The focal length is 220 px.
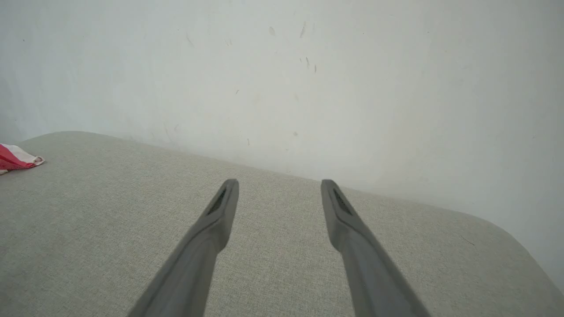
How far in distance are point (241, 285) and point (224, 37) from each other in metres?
0.478

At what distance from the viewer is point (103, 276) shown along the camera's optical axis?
218 mm

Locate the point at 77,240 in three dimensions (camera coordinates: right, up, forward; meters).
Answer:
(-0.241, -0.099, 0.251)

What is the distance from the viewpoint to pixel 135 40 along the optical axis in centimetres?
54.5

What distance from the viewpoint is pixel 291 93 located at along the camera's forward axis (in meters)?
0.494

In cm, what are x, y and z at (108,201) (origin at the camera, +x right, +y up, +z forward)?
(-25.0, -6.5, 31.2)

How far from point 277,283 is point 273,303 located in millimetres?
21

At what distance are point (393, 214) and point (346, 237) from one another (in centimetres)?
34.0

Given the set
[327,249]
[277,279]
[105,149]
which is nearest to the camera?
[277,279]

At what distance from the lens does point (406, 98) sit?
1.418ft

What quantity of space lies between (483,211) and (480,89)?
0.963ft

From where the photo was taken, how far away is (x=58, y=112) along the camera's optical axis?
0.772 metres

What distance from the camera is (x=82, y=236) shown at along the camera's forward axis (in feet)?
0.837

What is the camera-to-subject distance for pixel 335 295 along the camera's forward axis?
0.227 meters

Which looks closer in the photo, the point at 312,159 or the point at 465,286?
the point at 465,286

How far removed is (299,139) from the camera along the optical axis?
0.543 m

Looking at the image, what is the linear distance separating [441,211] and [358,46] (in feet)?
1.157

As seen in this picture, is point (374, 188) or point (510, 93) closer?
point (510, 93)

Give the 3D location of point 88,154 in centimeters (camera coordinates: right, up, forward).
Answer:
(-39.8, 0.6, 44.2)

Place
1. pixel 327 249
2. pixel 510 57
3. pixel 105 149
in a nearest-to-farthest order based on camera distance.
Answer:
pixel 327 249 < pixel 510 57 < pixel 105 149

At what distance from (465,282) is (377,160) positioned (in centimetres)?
29.0

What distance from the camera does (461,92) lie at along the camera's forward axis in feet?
1.309

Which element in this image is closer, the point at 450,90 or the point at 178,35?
the point at 450,90
